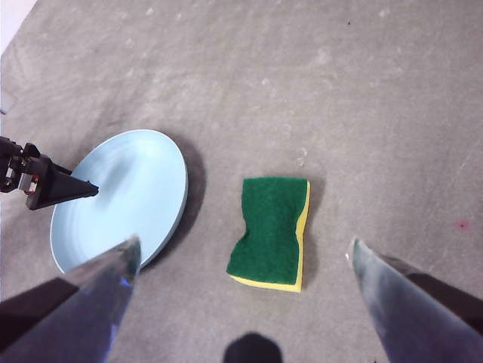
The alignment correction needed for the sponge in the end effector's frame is 1.8 centimeters right and 10.0 centimeters down.
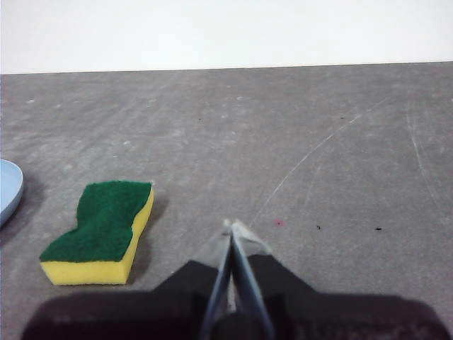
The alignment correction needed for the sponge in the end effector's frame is 10.6 centimeters left and 7.8 centimeters down.
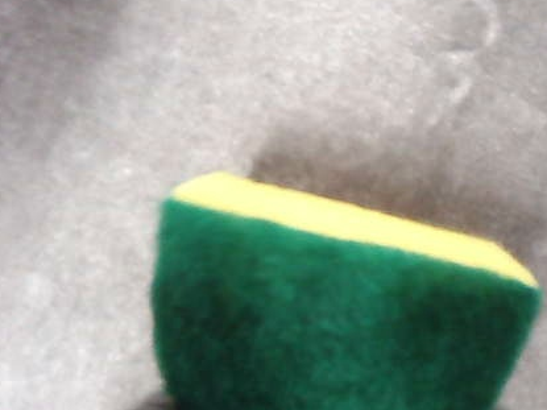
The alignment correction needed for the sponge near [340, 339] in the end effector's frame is 0.4 centimeters right and 2.6 centimeters up.
